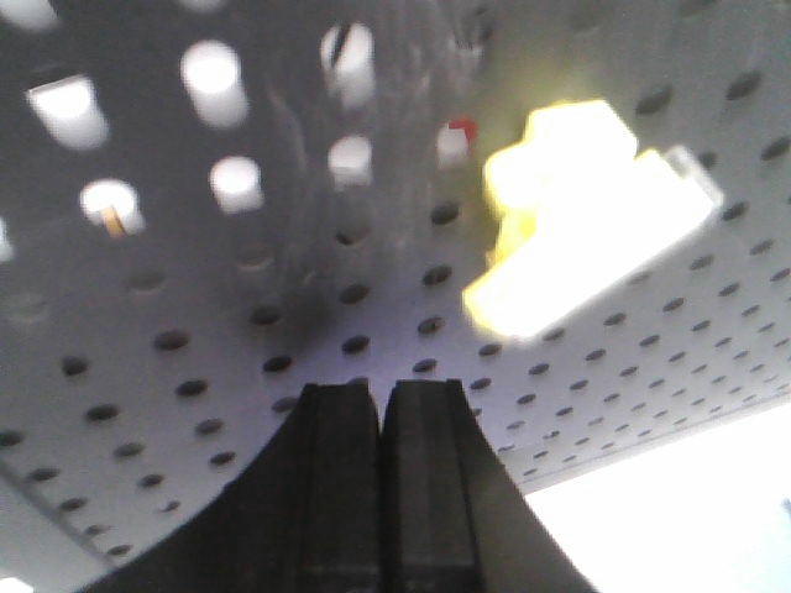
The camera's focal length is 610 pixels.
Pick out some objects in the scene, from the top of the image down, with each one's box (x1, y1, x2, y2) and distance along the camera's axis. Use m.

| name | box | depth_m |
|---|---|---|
| gray perforated metal panel | [0, 0, 791, 563] | 0.087 |
| yellow object | [462, 100, 722, 337] | 0.093 |

